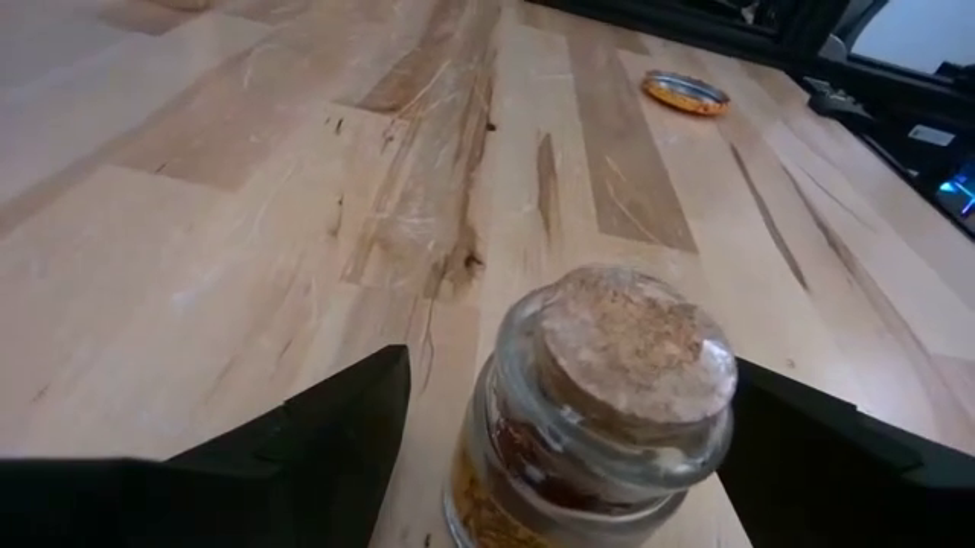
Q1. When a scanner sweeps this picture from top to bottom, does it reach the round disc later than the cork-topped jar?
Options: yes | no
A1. no

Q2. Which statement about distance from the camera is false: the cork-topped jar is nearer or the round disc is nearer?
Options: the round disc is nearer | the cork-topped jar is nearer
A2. the round disc is nearer

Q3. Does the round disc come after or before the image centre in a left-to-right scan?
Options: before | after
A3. after

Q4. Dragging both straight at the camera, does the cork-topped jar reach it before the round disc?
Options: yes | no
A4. yes

